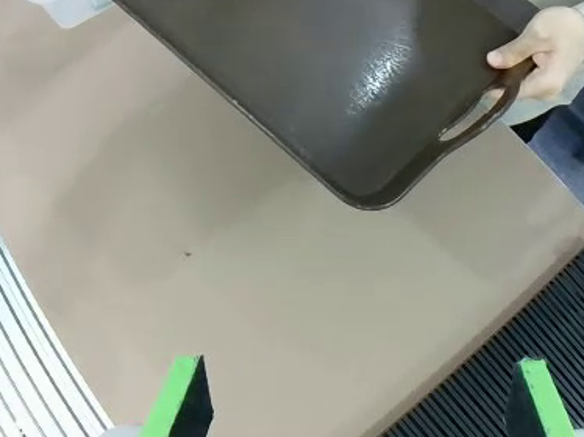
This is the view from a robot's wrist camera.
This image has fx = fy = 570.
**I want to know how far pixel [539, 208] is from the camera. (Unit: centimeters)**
64.2 centimeters.

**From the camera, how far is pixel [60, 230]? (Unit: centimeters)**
66.3 centimeters.

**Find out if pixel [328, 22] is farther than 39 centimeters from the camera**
Yes.

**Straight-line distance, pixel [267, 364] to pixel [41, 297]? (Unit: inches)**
11.3 inches.

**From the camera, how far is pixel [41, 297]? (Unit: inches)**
25.1 inches.

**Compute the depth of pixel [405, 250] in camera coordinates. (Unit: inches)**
25.0 inches.

